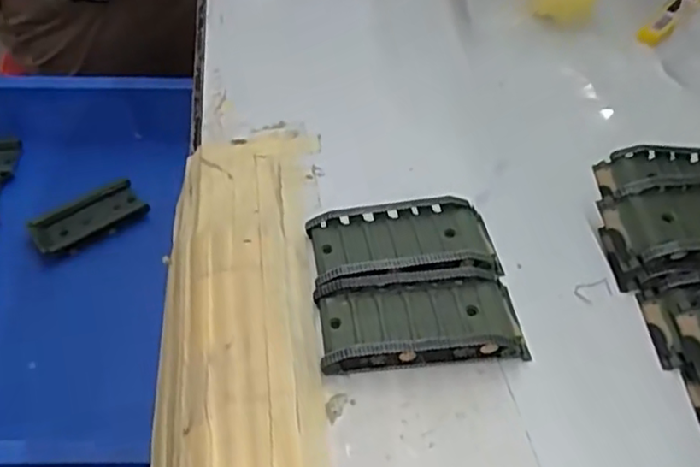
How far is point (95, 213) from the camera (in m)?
0.58
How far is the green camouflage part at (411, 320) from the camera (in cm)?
32.1
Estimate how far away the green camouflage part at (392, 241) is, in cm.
35.1
